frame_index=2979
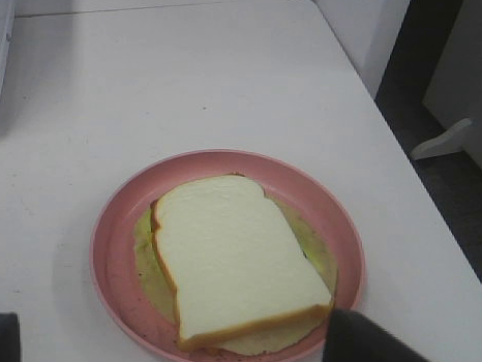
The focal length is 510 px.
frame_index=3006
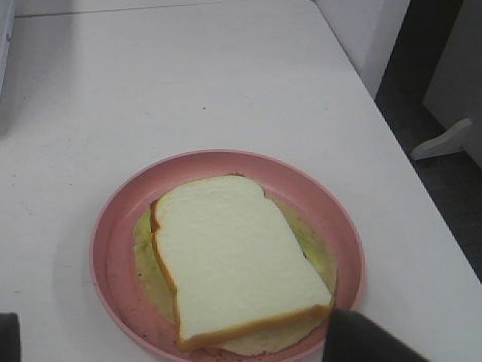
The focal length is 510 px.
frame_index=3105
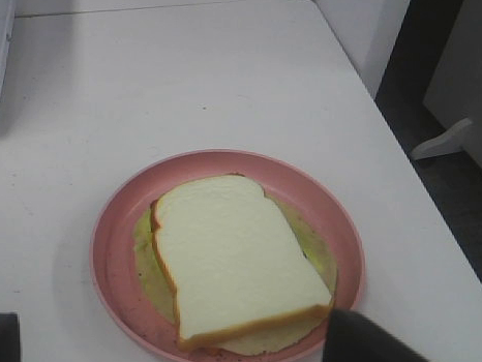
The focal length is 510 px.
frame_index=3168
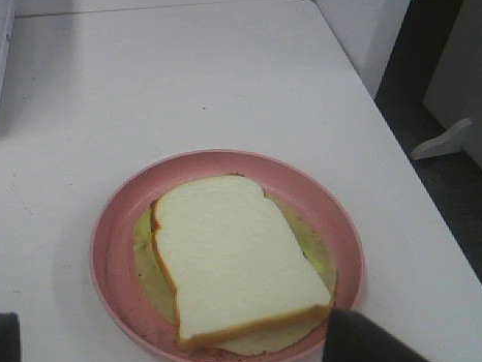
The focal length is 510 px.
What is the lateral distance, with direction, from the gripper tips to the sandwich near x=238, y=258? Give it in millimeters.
53 millimetres right
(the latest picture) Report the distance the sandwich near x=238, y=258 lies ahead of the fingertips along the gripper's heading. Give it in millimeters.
234 millimetres
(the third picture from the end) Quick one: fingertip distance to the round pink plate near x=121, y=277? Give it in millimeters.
293 millimetres
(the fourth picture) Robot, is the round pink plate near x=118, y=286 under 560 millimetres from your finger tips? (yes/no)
yes
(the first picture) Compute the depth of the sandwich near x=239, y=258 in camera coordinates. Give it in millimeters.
372 millimetres
